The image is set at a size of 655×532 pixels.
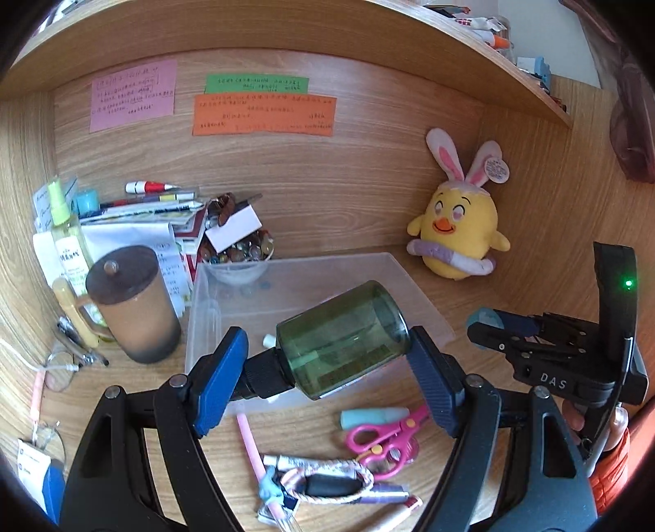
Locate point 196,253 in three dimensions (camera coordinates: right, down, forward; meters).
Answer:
(-0.160, -0.014, 0.279)

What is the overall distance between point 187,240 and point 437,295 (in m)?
0.387

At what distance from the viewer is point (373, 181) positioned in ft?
1.379

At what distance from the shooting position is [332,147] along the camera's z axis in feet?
1.191

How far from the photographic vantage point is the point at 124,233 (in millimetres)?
199

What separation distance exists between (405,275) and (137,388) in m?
0.354

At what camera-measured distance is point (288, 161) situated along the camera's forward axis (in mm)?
356

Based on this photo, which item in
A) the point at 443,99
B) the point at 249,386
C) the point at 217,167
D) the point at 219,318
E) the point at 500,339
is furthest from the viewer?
the point at 443,99

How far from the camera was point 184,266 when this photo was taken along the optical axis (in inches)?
10.90

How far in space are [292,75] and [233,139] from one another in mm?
124

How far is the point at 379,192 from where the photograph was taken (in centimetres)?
43.7

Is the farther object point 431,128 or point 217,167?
point 431,128

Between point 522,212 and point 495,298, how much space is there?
173 millimetres

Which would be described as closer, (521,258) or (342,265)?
(342,265)

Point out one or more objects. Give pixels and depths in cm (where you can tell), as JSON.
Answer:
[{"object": "light blue cap", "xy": [375, 418], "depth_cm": 21.0}, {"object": "brown lidded mug", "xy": [131, 303], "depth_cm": 17.7}, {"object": "braided bracelet", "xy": [328, 479]}, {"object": "dark green bottle", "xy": [340, 344], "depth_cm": 9.8}, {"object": "clear plastic bin", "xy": [426, 307]}]

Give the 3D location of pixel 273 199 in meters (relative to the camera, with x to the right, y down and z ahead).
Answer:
(-0.084, -0.103, 0.383)

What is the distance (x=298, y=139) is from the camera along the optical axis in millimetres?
340

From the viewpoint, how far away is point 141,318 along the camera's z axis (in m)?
0.191
